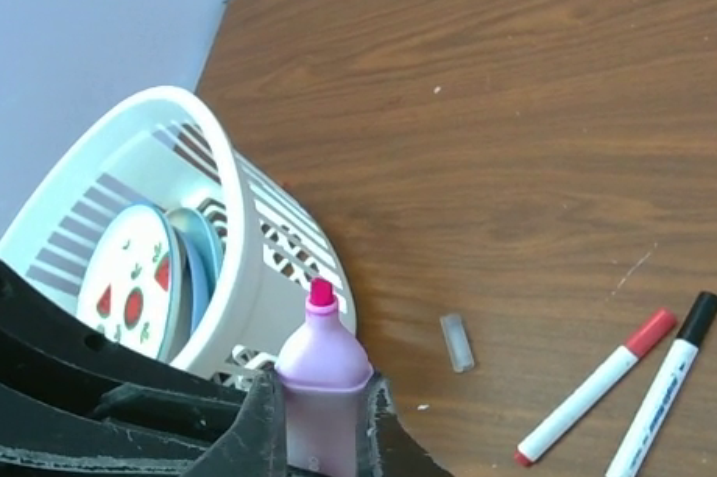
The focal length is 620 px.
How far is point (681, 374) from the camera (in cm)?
33.1
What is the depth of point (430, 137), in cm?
50.9
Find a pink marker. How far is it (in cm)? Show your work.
Location: (663, 321)
Endpoints: (518, 462), (671, 313)
Apparent size = √((671 − 518)² + (462 − 313)²) = 214 px
Physical size ≈ 12.2 cm
Depth = focal length × physical size ÷ apparent size = 620 × 12.2 ÷ 214 = 35.3 cm
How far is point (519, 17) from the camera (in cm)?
49.0
